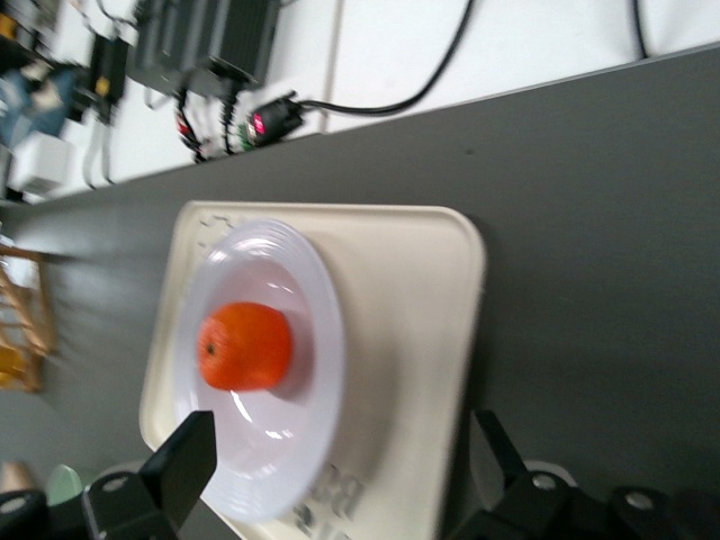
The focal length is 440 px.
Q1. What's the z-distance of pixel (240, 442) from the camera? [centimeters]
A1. Maybe 37.5 cm.

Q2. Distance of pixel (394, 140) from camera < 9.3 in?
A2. Nope

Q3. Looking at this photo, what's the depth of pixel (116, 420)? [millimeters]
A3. Roughly 558 mm.

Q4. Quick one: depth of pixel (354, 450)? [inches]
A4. About 11.3 in.

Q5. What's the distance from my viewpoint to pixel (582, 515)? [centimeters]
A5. Roughly 9.9 cm from the viewpoint.

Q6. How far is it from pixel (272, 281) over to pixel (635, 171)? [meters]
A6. 0.272 m or so.

